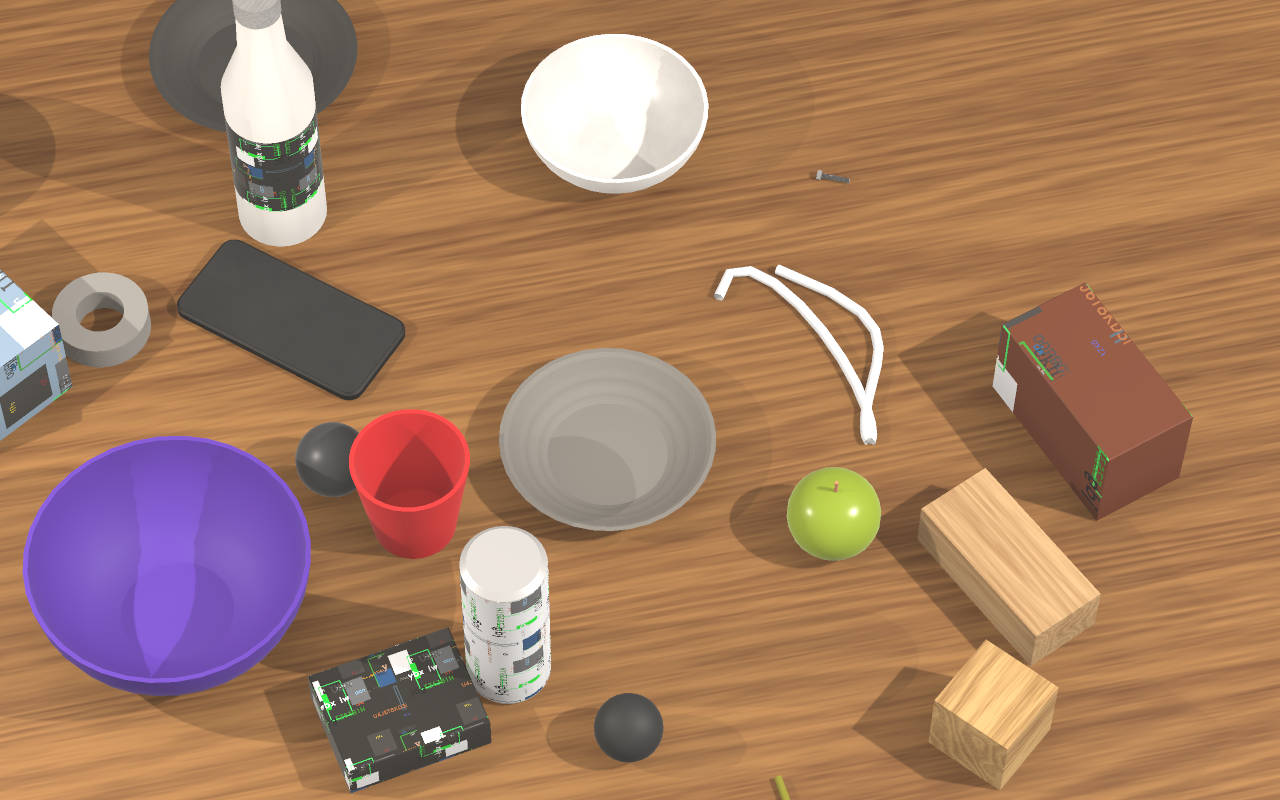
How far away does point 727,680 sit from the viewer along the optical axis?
2.363m

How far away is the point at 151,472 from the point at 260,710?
6.70 inches

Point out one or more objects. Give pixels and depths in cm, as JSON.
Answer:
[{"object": "cube", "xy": [992, 714], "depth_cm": 228.9}, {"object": "can", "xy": [506, 614], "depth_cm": 225.5}]

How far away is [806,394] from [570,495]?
17.5 centimetres

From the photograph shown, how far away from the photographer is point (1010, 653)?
2.374 m

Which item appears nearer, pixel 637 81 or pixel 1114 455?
pixel 1114 455

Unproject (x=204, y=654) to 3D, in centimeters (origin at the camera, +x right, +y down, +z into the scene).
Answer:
(-27.3, 16.0, 236.6)

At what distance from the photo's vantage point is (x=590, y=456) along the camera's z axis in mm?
2449

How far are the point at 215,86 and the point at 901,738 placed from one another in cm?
68.2

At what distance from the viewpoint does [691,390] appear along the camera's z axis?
2.455m

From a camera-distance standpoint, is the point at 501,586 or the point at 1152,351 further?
the point at 1152,351

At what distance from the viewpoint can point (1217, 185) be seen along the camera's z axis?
8.450ft

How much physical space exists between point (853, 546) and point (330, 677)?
0.339m

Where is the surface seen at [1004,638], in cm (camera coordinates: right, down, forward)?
(23.0, 15.1, 238.0)

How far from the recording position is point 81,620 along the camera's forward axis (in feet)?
7.761

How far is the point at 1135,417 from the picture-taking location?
2.384 m

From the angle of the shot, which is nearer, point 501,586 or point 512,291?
point 501,586

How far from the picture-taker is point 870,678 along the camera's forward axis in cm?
236.4
